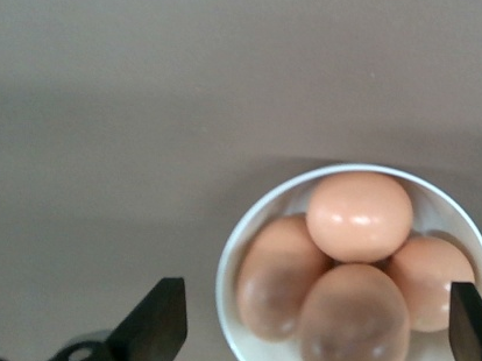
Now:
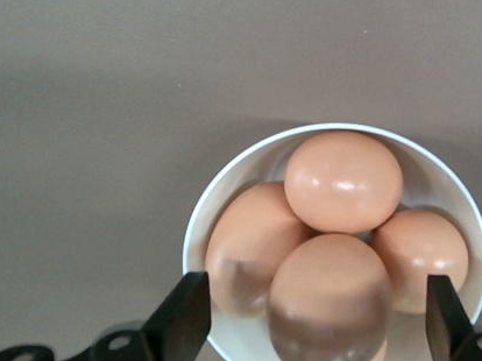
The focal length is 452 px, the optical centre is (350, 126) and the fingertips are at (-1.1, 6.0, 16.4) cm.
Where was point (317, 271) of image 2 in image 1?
[340, 299]
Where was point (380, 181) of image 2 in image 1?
[392, 214]
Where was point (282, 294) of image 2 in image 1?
[310, 320]
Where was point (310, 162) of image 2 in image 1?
[329, 200]
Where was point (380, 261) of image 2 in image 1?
[395, 287]
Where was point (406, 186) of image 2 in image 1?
[416, 215]
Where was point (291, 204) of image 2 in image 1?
[313, 238]
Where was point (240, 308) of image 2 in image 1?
[271, 333]
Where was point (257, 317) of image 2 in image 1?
[287, 341]
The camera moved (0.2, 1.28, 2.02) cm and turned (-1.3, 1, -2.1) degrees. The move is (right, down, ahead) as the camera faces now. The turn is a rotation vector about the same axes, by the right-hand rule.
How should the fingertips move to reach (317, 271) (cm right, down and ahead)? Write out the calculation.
Match in image 1: (340, 299)
Lens distortion: small
With the camera's turn undone = (340, 299) rotated by (1.3, -1, 2.1) degrees = (326, 287)
Parallax in y = 287 - 271 = 16 px
Pixels from centre = 287 - 126 = 161 px
Depth = (focal length * move down - pixels from centre * move ahead) / parallax = (452 * 1.28 - 161 * 2.02) / 16 = (578.56 - 325.22) / 16 = 253.34 / 16 = 15.8 cm
Right of the camera = (x - centre x) * depth / focal length = (317 - 350) * 15.8 / 452 = -1.2 cm
Down from the camera = (y - centre y) * depth / focal length = (271 - 126) * 15.8 / 452 = 5.1 cm
Offset = (right, down, depth) - fingertips = (-1.2, 5.1, 15.8) - (-1.1, 6.0, 16.4) = (-0.1, -0.9, -0.6) cm
Between the fingers? yes
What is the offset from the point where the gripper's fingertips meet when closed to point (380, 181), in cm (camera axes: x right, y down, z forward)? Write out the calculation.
Match in image 1: (392, 214)
Lens distortion: small
With the camera's turn undone = (392, 214) rotated by (1.3, -1, 2.1) degrees = (381, 205)
Parallax in y = 205 - 181 = 24 px
Pixels from centre = 205 - 126 = 79 px
Depth = (focal length * move down - pixels from centre * move ahead) / parallax = (452 * 1.28 - 79 * 2.02) / 24 = (578.56 - 159.58) / 24 = 418.98 / 24 = 17.5 cm
Right of the camera = (x - centre x) * depth / focal length = (380 - 350) * 17.5 / 452 = 1.2 cm
Down from the camera = (y - centre y) * depth / focal length = (181 - 126) * 17.5 / 452 = 2.1 cm
Offset = (right, down, depth) - fingertips = (1.2, 2.1, 17.5) - (-1.1, 6.0, 16.4) = (2.3, -3.9, 1.1) cm
Between the fingers? no
